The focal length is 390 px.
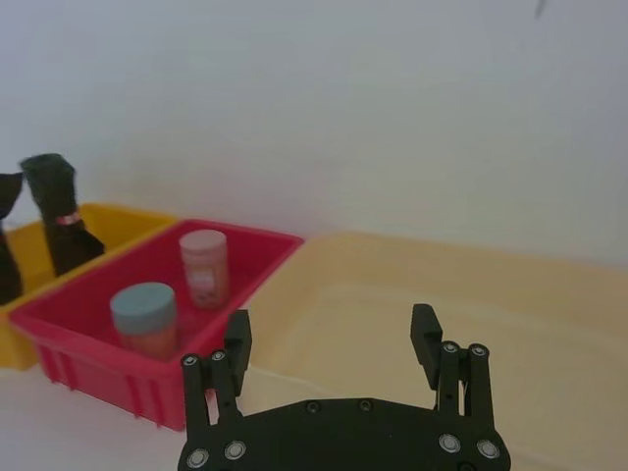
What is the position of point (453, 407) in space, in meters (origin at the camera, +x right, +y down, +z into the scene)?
(0.046, 0.058, 0.128)

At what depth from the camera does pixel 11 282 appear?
0.369 meters

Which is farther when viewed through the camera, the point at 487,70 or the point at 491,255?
the point at 491,255

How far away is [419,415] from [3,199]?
0.404 meters

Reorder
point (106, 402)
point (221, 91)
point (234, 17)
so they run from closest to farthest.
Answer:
point (106, 402), point (234, 17), point (221, 91)

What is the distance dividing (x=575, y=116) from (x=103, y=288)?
47.8 centimetres

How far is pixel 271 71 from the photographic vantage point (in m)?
0.424

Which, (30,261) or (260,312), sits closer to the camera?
(260,312)

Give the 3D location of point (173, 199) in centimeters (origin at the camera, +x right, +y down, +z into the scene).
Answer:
(-19.8, -5.0, 53.6)

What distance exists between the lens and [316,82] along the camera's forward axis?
1.352 feet

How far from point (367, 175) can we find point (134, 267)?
280 millimetres

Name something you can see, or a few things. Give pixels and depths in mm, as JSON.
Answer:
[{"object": "slimmer black roll", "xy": [54, 210], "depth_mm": 442}]

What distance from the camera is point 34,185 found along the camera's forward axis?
42.5 centimetres

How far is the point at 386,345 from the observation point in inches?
15.48

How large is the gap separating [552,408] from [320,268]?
0.261 meters

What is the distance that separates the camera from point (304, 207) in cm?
47.8

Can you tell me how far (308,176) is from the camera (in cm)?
46.1

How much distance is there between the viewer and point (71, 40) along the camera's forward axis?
490 millimetres
